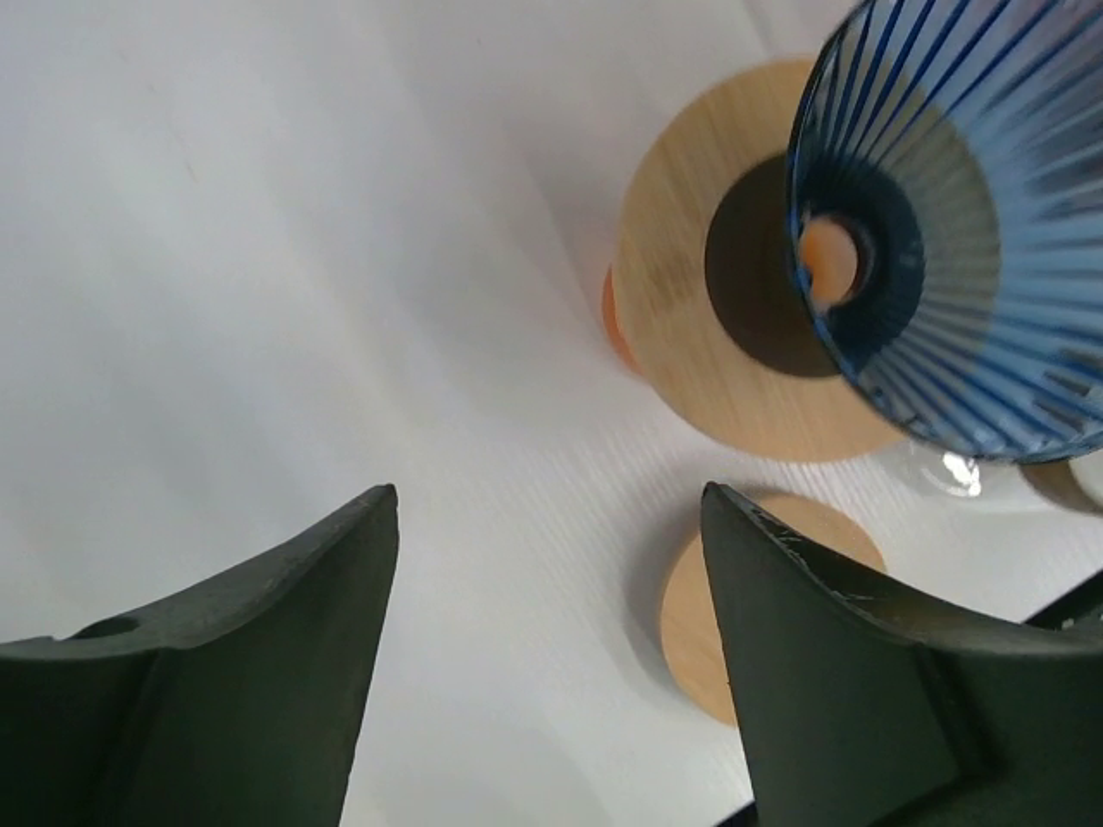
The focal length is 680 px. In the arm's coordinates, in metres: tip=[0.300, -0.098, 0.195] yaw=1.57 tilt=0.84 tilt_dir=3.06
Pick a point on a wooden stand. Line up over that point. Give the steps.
Wooden stand: at (707, 317)
Going straight down, the gripper lands at: (521, 438)
Offset right in the picture ≈ 0.051 m
Offset up in the picture ≈ 0.045 m
Picture right, in the arm's axes = (cos(yaw), sin(yaw)) = (cos(1.57), sin(1.57)) = (0.001, 1.000)
Picture up, in the arm's axes = (-sin(yaw), cos(yaw)) = (-1.000, 0.001)
Move = offset right * picture right + offset up * picture up = 0.051 * (0.001, 1.000) + 0.045 * (-1.000, 0.001) = (-0.045, 0.051) m
New position = tip + move = (0.300, -0.098) + (-0.045, 0.051) = (0.255, -0.047) m
Distance to move = sqrt((-0.045)^2 + 0.051^2) = 0.068 m
Lined up before the move (within 0.02 m)? 0.068 >= 0.02, so no
